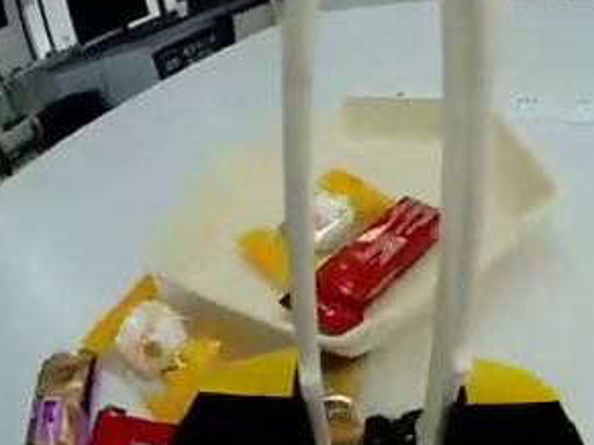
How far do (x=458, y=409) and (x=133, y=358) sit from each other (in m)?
0.15

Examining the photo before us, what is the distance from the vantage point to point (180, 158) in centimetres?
39.4

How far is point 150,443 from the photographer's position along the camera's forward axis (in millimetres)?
139

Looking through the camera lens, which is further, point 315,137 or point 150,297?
point 315,137

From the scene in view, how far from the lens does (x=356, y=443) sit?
0.453 ft

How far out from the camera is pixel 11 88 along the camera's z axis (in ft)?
12.45

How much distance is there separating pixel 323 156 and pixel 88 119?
2425mm

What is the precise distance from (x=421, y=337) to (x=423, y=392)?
0.088 ft

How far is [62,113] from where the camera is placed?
7.496ft

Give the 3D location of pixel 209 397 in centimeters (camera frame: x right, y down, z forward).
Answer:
(-2.0, 3.7, 8.6)

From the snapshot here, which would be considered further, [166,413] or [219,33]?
[219,33]

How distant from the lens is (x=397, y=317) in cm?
14.7

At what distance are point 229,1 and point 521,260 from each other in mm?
2387

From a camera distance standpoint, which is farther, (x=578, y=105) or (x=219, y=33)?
(x=219, y=33)

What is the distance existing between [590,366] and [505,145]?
133 mm

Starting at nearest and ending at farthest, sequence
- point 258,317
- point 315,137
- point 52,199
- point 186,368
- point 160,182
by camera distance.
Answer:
point 258,317, point 186,368, point 315,137, point 160,182, point 52,199

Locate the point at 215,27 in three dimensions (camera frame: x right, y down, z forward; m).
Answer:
(-0.465, -1.013, 2.104)

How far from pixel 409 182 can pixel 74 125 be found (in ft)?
8.43

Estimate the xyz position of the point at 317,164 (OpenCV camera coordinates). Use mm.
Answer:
(14, -40, 293)

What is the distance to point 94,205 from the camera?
14.32 inches

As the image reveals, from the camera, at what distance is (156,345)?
7.14 inches

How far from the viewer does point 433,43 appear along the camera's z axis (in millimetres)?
512

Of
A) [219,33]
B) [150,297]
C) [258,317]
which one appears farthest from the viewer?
[219,33]
